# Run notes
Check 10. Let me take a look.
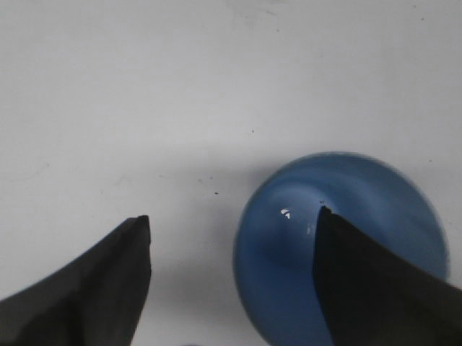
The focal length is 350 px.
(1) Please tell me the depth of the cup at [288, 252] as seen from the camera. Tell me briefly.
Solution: 20.0 centimeters, roughly.
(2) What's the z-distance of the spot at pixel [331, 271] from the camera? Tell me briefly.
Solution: Around 10.6 centimeters.
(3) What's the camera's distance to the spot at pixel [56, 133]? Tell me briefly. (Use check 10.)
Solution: It's roughly 20.5 centimeters from the lens.
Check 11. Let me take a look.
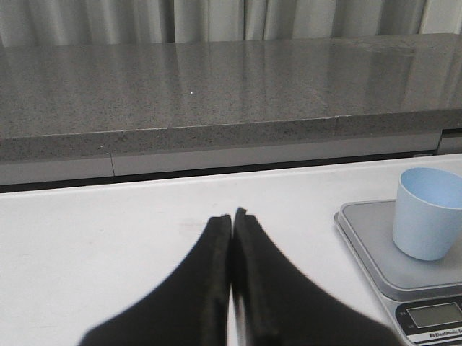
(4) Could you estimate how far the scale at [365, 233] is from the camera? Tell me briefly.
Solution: Looks like 42.8 centimeters.
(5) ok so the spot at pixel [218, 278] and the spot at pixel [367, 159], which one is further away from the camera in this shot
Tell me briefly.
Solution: The spot at pixel [367, 159] sits farther back.
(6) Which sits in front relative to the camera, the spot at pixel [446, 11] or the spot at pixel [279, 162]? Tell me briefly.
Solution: Looks like the spot at pixel [279, 162].
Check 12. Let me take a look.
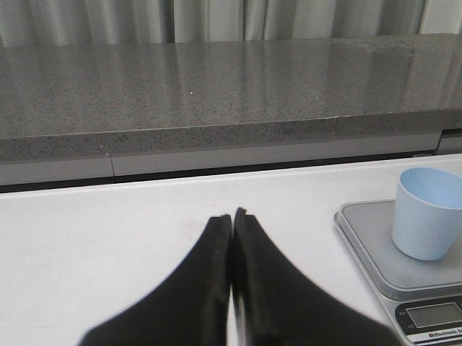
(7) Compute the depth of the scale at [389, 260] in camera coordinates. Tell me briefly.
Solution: Estimated at 39.2 centimeters.
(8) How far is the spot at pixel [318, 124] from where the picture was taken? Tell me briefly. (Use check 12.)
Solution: It's 58.5 centimeters away.
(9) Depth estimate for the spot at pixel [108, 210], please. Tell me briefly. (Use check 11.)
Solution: Somewhere near 52.5 centimeters.
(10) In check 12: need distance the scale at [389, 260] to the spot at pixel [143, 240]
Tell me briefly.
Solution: They're about 30.0 centimeters apart.
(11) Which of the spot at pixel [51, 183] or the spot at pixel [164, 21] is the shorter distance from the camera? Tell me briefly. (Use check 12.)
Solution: The spot at pixel [51, 183], by the look of it.
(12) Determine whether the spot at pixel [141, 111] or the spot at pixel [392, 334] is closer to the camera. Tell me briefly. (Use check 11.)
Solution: The closer one is the spot at pixel [392, 334].
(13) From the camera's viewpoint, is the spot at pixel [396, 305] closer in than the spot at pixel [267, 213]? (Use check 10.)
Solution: Yep.
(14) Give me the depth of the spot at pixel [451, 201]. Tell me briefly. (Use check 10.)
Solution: Roughly 20.8 centimeters.
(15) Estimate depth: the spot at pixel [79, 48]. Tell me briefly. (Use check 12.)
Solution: 102.7 centimeters or so.
